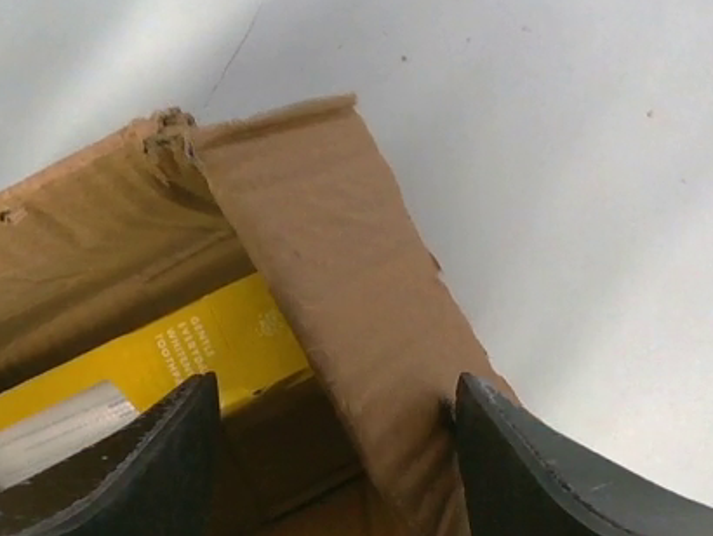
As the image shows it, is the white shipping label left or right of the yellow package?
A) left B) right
A
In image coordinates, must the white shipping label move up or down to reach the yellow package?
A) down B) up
B
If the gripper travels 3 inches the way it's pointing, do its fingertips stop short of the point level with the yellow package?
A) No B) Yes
A
